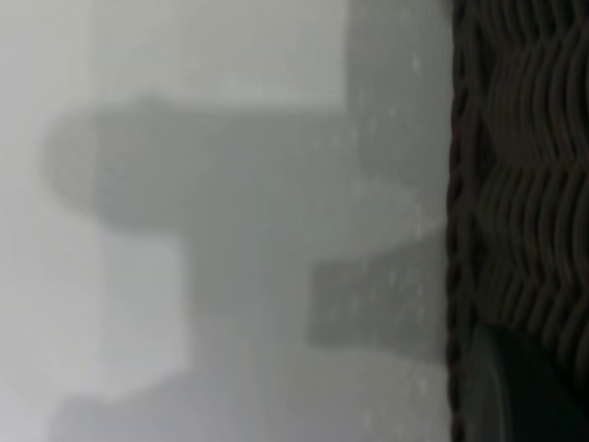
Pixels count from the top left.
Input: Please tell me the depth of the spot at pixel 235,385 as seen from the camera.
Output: About 0.175 meters.
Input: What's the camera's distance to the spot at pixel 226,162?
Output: It's roughly 0.174 meters from the lens.
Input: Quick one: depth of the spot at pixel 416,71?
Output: It's about 0.183 meters away.
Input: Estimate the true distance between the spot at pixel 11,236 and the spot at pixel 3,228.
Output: That's roughly 0.003 meters.
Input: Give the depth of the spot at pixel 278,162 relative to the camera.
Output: Close to 0.177 meters.
